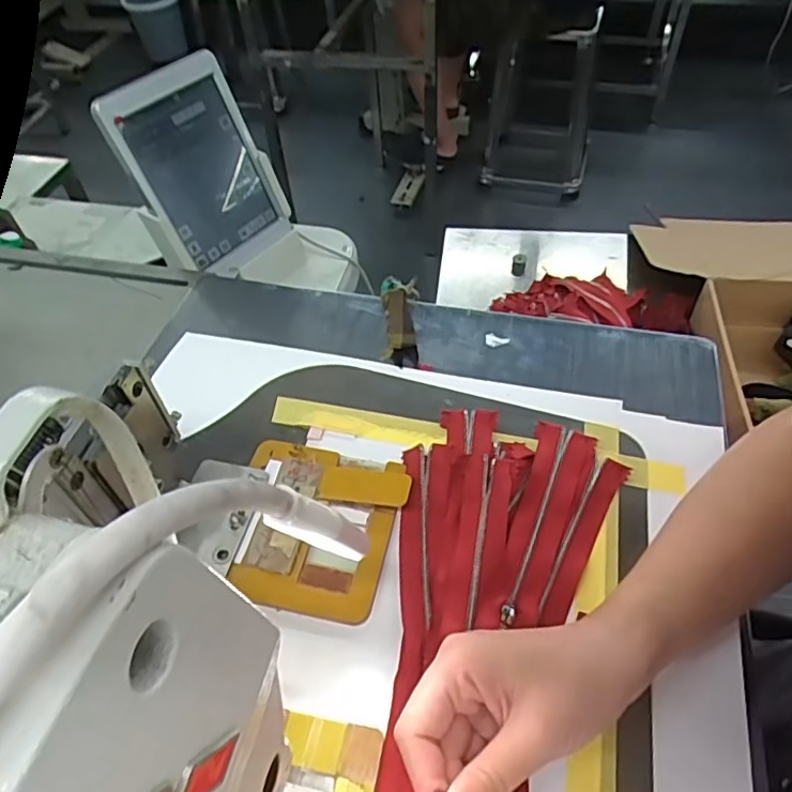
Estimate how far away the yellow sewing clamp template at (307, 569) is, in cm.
40.1
